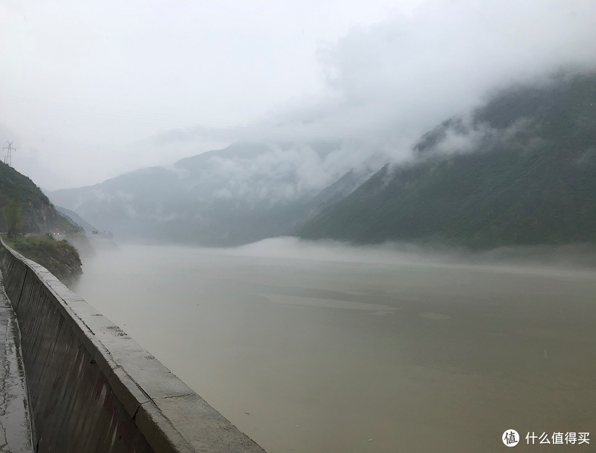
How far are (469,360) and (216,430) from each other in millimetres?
14263

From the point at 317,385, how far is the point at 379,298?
20.1m

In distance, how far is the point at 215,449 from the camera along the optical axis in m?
2.58

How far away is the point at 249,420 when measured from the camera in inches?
379

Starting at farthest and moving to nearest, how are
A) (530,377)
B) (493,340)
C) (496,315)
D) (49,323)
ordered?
(496,315), (493,340), (530,377), (49,323)

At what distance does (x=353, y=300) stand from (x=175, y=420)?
2735 cm

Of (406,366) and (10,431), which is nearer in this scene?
(10,431)

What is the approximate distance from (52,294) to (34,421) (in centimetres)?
222

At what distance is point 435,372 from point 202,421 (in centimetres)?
1216

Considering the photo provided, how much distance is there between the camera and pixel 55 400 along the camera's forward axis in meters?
4.94

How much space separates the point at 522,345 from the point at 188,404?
18.0m

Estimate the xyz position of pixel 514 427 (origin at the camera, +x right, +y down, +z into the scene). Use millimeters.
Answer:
(4634, 4297, 9875)

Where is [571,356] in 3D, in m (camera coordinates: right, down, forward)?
(9.76, 4.65, 16.47)

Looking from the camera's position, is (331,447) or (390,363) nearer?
(331,447)

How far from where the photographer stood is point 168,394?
325cm

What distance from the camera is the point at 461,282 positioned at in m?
49.8

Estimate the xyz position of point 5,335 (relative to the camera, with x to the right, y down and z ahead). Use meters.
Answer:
(-5.86, 2.19, 9.24)

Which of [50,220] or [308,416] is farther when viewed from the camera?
[50,220]

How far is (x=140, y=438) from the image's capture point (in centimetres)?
291

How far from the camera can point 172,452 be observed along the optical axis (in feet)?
8.30

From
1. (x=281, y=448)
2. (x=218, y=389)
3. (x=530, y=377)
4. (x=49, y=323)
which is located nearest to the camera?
(x=49, y=323)

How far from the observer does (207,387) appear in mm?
11508

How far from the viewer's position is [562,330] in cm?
2166
